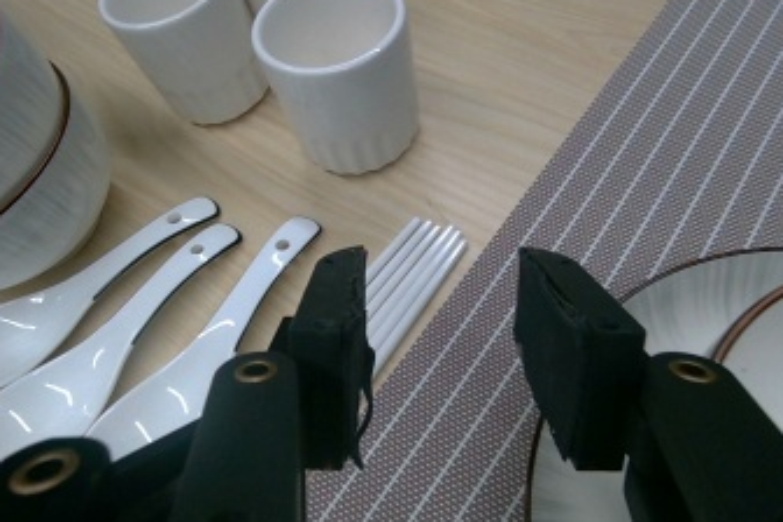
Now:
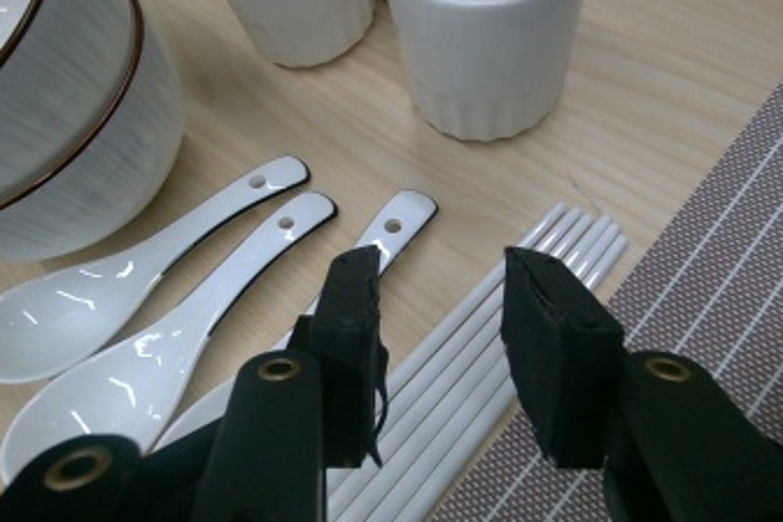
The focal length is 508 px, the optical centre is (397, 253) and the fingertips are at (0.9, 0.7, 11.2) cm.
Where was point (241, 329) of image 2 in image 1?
[160, 337]
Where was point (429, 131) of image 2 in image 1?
[317, 169]
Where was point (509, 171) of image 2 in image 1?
[378, 196]
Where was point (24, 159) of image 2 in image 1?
out of view
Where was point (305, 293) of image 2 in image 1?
[214, 304]
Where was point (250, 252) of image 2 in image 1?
[167, 275]
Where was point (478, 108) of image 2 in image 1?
[345, 148]
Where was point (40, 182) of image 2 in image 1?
out of view
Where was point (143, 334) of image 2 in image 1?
[78, 348]
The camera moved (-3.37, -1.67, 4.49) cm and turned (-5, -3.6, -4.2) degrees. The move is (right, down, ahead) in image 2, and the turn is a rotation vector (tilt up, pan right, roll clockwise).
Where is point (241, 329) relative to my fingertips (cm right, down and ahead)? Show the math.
Match in image 1: (160, 337)
Lens distortion: small
Corrected for the turn = (160, 337) rotated by (5, 3.6, 4.2) degrees = (196, 275)
Shift in y = 275 − 329 = -54 px
Pixels from centre = 275 − 253 = 22 px
Depth = (focal length × move down − pixels from centre × move ahead) ÷ shift = (508 × (-1.67) − 22 × 4.49) ÷ (-54) = (-848.36 − 98.78) ÷ (-54) = -947.14 ÷ (-54) = 17.5 cm
Right of the camera = (x − centre x) × depth ÷ focal length = (241 − 397) × 17.5 ÷ 508 = -5.4 cm
Down from the camera = (y − centre y) × depth ÷ focal length = (329 − 253) × 17.5 ÷ 508 = 2.6 cm
From the fingertips = (right, down, depth) − fingertips = (-5.4, 2.6, 17.5) − (0.9, 0.7, 11.2) = (-6.3, 1.9, 6.3) cm
Is that point where the fingertips would close? no
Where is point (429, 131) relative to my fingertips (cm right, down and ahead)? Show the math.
Match in image 1: (317, 169)
Lens distortion: small
Corrected for the turn = (317, 169) rotated by (5, 3.6, 4.2) degrees = (356, 119)
Shift in x = 356 − 429 = -73 px
Pixels from centre = 356 − 397 = -41 px
Depth = (focal length × move right − pixels from centre × move ahead) ÷ shift = (508 × (-3.37) − (-41) × 4.49) ÷ (-73) = (-1711.96 − (-184.09)) ÷ (-73) = -1527.87 ÷ (-73) = 20.9 cm
Right of the camera = (x − centre x) × depth ÷ focal length = (429 − 397) × 20.9 ÷ 508 = 1.3 cm
Down from the camera = (y − centre y) × depth ÷ focal length = (131 − 253) × 20.9 ÷ 508 = -5.0 cm
From the fingertips = (right, down, depth) − fingertips = (1.3, -5.0, 20.9) − (0.9, 0.7, 11.2) = (0.4, -5.7, 9.7) cm
Is that point where the fingertips would close? no
